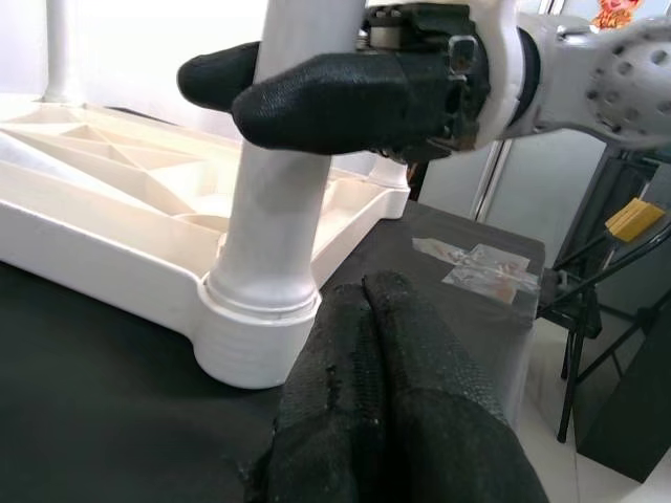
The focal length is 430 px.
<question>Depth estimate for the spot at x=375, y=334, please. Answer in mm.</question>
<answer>Roughly 73mm</answer>
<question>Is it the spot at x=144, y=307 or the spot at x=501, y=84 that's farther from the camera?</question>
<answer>The spot at x=144, y=307</answer>
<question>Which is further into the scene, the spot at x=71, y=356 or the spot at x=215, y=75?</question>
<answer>The spot at x=71, y=356</answer>
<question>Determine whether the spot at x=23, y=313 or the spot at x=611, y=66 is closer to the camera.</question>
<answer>The spot at x=611, y=66</answer>
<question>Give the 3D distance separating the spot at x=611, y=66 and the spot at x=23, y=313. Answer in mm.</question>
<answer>Roughly 308mm</answer>
